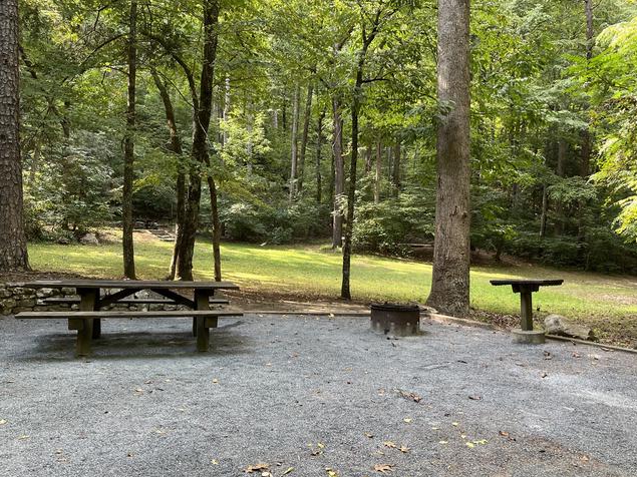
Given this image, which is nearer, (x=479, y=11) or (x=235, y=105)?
(x=479, y=11)

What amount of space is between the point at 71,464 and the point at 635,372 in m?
4.77

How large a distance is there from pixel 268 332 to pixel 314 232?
21.8 meters

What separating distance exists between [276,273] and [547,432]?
11323 mm

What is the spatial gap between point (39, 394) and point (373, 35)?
26.6ft

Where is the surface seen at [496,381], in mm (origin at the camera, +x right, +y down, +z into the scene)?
(1538, 1239, 4029)

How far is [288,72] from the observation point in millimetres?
9501

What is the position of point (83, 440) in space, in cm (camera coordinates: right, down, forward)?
(-129, 111, 256)

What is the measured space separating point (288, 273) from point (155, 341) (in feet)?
29.8

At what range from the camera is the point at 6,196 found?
23.3ft

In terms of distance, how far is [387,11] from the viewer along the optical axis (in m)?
8.94

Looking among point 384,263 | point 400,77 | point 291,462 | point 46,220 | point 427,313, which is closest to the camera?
point 291,462

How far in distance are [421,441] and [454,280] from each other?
4.89 metres

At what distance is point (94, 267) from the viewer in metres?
11.3

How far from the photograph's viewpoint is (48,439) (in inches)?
101

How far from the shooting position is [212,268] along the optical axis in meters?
14.1

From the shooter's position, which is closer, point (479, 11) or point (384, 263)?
point (479, 11)

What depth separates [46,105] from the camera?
843 centimetres

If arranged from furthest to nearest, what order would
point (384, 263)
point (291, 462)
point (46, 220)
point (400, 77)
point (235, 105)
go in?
1. point (384, 263)
2. point (46, 220)
3. point (235, 105)
4. point (400, 77)
5. point (291, 462)

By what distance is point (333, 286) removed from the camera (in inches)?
472

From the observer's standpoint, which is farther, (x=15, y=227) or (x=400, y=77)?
(x=400, y=77)

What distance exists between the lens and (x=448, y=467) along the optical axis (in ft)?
7.97

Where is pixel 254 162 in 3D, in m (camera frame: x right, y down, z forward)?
(-3.63, -4.28, 26.49)
